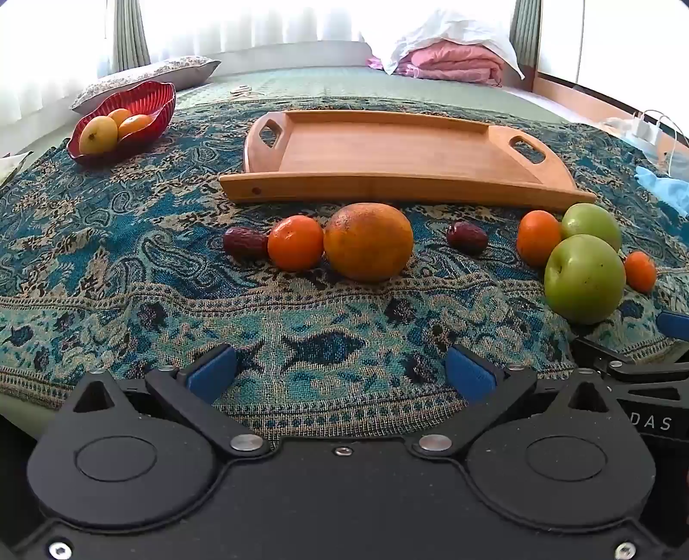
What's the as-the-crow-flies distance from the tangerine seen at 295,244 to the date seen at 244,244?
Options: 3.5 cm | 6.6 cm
3.5 cm
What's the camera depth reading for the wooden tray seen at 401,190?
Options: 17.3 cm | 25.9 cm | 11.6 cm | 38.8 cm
25.9 cm
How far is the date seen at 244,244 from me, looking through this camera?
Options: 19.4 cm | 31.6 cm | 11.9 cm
19.4 cm
